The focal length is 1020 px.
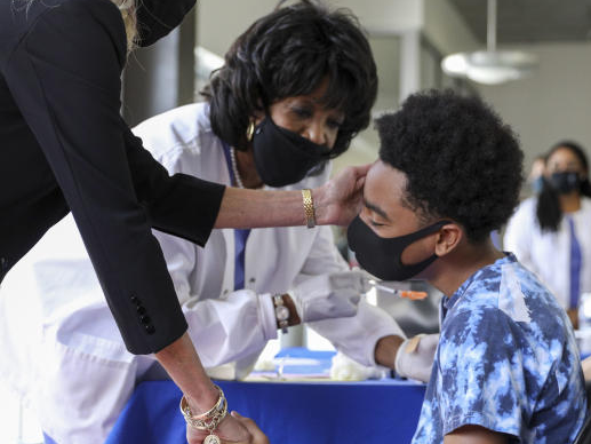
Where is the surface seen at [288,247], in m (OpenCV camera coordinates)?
(-0.01, 0.06, 2.20)

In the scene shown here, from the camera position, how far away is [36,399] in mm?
1895

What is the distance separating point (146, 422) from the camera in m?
1.89

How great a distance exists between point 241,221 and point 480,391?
2.14ft

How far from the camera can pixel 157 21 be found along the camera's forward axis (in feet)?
5.28

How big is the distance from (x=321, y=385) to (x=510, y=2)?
30.7ft

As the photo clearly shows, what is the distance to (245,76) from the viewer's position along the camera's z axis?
2.08 m

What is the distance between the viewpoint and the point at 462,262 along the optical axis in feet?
4.79

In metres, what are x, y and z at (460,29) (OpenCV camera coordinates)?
(1.84, -2.15, 11.31)

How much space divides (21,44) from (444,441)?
0.71 metres

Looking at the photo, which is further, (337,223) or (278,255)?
(278,255)

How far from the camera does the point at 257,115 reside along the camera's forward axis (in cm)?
211

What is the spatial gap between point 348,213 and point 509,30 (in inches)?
418

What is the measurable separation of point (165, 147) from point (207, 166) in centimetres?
12

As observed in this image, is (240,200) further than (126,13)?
Yes

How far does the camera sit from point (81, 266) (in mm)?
1878

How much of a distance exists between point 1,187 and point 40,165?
0.19 feet

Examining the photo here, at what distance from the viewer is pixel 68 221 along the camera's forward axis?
2194 millimetres

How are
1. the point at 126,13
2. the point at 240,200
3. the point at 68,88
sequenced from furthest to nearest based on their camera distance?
the point at 240,200
the point at 126,13
the point at 68,88

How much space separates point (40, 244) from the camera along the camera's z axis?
9.23 feet

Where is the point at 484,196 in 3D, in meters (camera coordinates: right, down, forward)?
(0.27, -0.04, 1.43)

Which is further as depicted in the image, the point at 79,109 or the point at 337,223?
the point at 337,223

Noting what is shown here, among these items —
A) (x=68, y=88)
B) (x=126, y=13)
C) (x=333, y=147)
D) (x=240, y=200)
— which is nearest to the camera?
(x=68, y=88)
